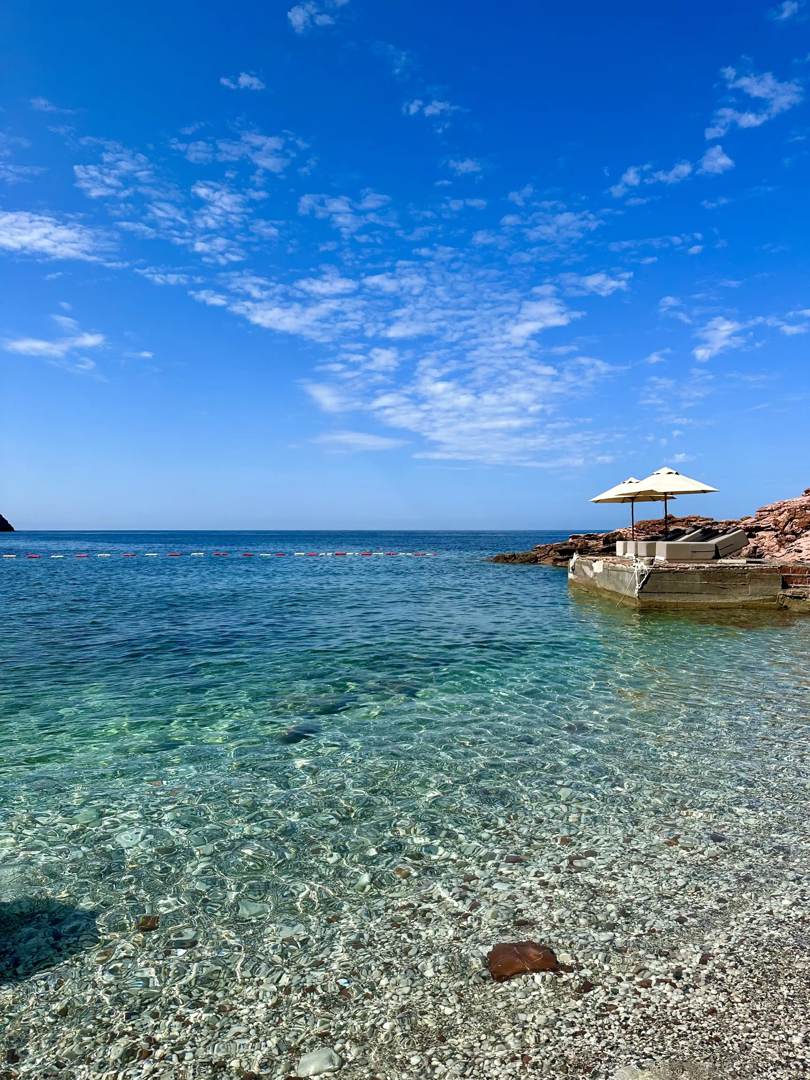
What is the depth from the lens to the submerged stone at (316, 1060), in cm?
307.2
